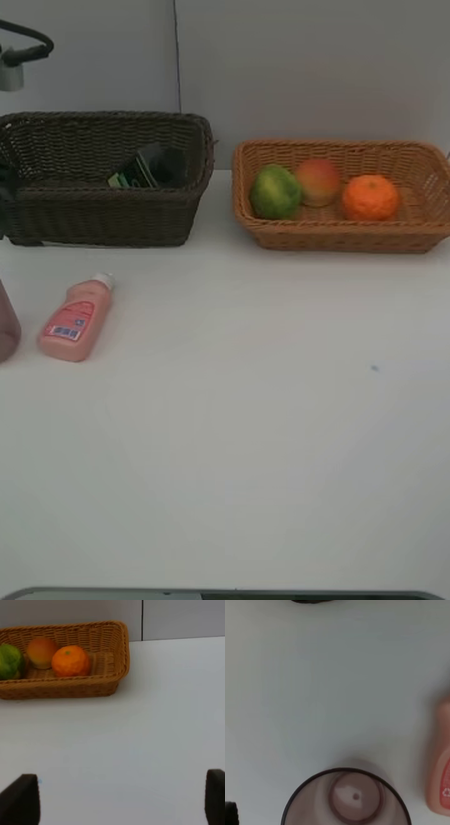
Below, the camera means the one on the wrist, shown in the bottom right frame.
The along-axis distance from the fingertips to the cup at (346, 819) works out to 124 millimetres.
